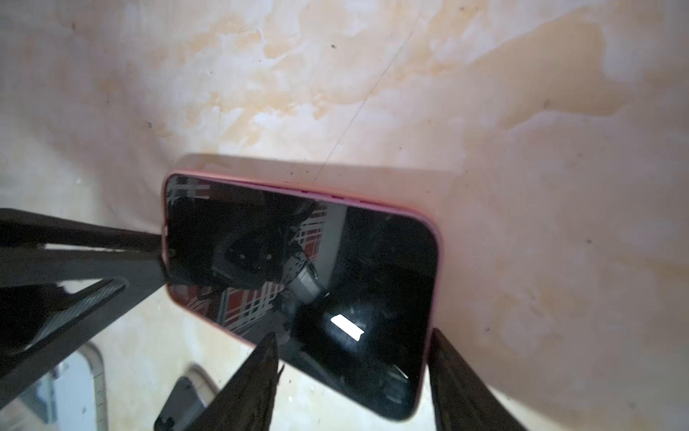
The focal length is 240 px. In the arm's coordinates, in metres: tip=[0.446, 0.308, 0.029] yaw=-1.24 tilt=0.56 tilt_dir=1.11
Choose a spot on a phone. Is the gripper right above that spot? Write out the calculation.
Phone: at (314, 267)
Going straight down, the gripper lands at: (351, 340)
Gap right in the image ≈ -0.017 m
Gap up in the image ≈ 0.027 m
Image right, in the arm's axes = (cos(yaw), sin(yaw)) = (cos(-1.24), sin(-1.24)) = (0.325, -0.946)
Image up, in the arm's axes = (-sin(yaw), cos(yaw)) = (0.946, 0.325)
Move = gap right × image right + gap up × image up = -0.017 × (0.325, -0.946) + 0.027 × (0.946, 0.325) = (0.020, 0.025) m
Goal = tip + move = (0.446, 0.308) + (0.020, 0.025) = (0.466, 0.333) m
Length of the move = √(0.020² + 0.025²) = 0.032 m
Lined up (within 0.02 m)? 0.032 ≥ 0.02, so no
